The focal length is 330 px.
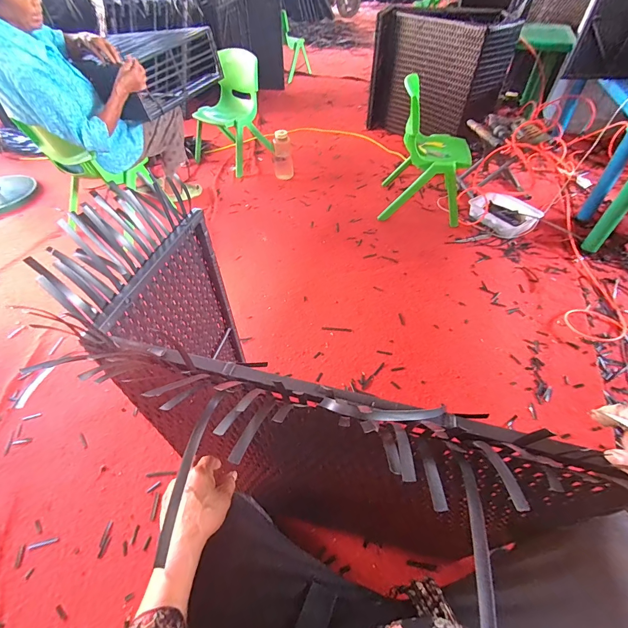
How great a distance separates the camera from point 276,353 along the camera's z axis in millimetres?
1132

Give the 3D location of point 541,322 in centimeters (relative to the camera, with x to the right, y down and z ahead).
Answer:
(83.7, 3.1, 122.5)

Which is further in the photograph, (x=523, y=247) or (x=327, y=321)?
(x=523, y=247)

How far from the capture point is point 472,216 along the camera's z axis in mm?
1702

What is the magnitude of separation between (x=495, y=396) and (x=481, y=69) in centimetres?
206.4

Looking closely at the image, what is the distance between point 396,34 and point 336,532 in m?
2.867

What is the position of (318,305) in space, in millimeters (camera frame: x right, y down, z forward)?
(18, -33, 1284)

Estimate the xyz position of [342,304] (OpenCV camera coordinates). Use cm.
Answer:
(11.2, -3.9, 129.5)

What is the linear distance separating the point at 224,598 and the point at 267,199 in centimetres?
175.2

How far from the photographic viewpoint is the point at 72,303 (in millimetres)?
382

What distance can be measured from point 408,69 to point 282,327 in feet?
7.251

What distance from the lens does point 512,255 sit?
1.500 metres

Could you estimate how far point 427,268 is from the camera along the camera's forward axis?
1.432 meters

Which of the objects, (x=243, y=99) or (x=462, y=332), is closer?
(x=462, y=332)

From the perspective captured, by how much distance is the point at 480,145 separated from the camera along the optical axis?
2017 mm

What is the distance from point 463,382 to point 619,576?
2.242 feet

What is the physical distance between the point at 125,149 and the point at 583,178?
8.066ft

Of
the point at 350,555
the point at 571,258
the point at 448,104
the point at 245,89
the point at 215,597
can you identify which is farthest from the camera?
the point at 448,104

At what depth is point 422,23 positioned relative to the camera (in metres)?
2.061

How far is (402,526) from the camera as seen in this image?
2.532ft

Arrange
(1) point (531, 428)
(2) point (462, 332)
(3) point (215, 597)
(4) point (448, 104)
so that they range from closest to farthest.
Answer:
1. (3) point (215, 597)
2. (1) point (531, 428)
3. (2) point (462, 332)
4. (4) point (448, 104)

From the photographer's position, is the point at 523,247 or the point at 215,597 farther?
the point at 523,247

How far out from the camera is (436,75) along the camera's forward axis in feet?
7.172
